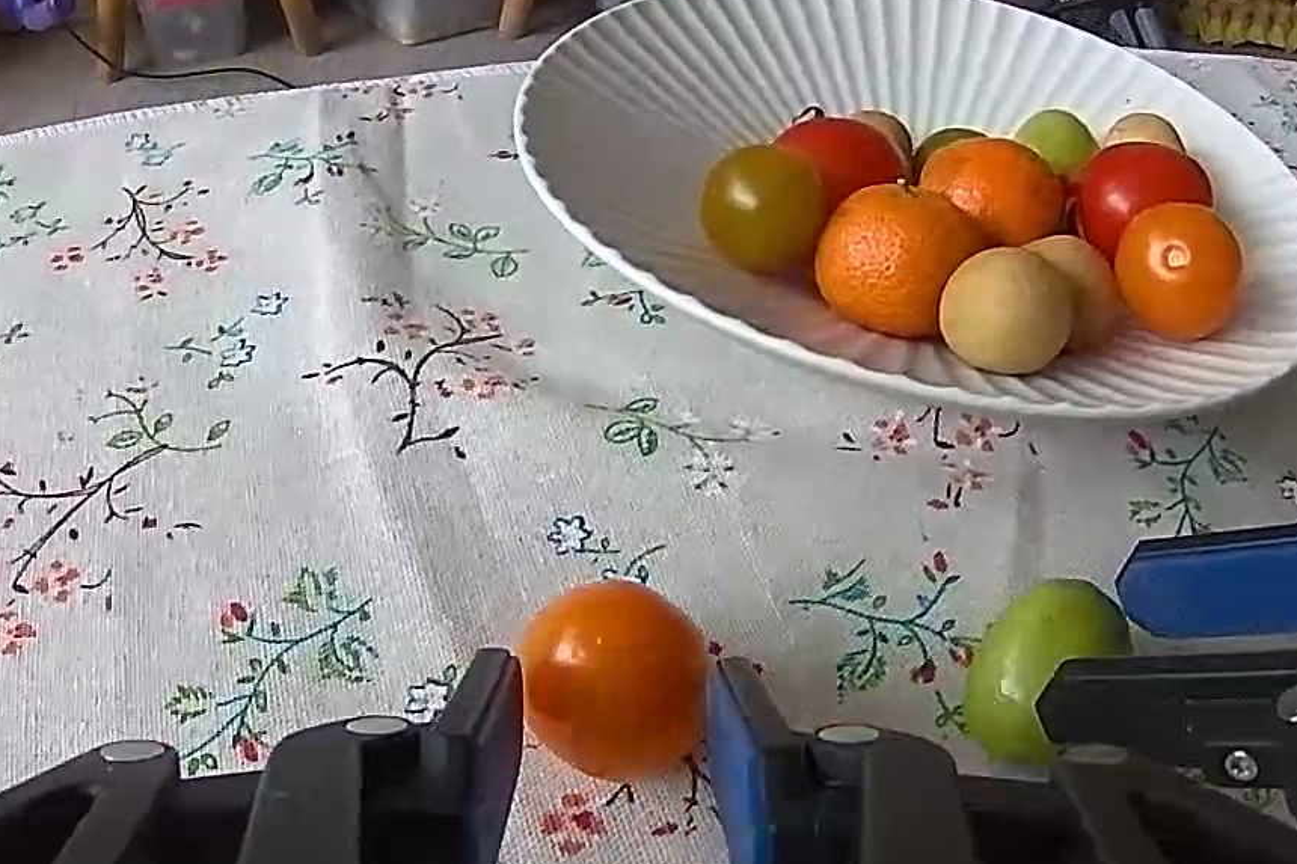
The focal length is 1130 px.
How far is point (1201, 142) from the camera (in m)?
0.29
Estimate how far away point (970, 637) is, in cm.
20.2
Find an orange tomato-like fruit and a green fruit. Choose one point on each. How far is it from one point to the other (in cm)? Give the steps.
Orange tomato-like fruit: pixel (616, 673), depth ≈ 14.8 cm
Green fruit: pixel (1030, 665), depth ≈ 16.7 cm
Gap across the image ≈ 6.6 cm
Depth gap = 16.7 − 14.8 = 1.9 cm
Distance = √(gap across the image² + depth gap²) = √(6.6² + 1.9²) = 6.9 cm
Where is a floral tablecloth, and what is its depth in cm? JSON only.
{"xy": [118, 447], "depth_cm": 23.0}
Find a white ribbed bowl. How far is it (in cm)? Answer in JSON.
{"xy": [646, 100], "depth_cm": 29.1}
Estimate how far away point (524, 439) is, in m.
0.23
